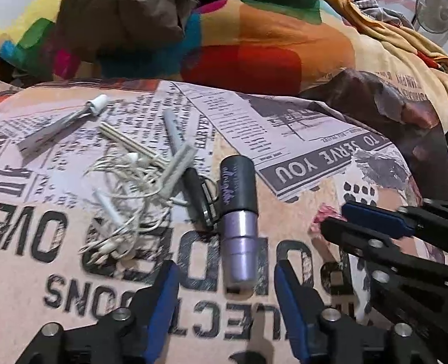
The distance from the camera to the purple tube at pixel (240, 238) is 14 cm.
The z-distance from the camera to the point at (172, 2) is 24 cm.
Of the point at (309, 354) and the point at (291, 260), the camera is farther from the point at (291, 260).
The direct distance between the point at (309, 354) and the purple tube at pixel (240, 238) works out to 9 cm.
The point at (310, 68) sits 32 cm from the camera.
